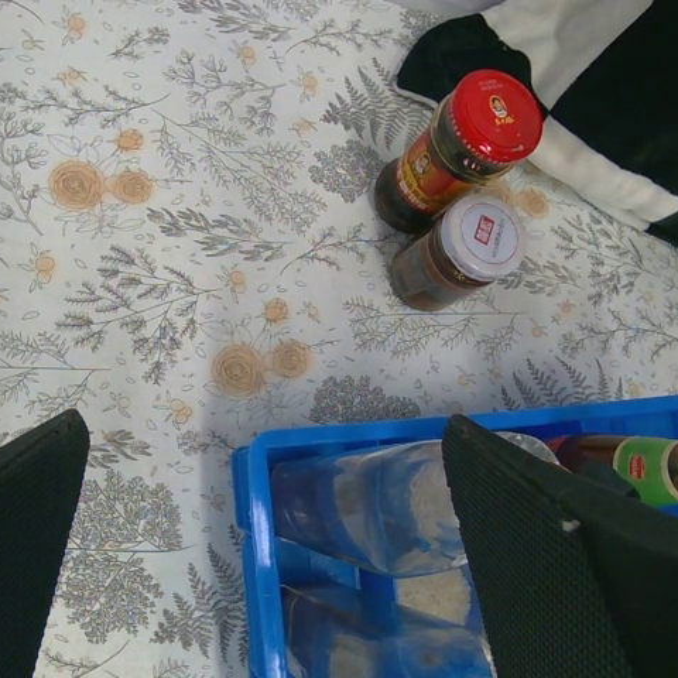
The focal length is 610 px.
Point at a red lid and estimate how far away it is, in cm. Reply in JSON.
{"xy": [495, 109], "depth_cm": 39.0}
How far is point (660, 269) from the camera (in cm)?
57.8
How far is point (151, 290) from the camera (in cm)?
44.5
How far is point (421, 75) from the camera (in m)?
0.54
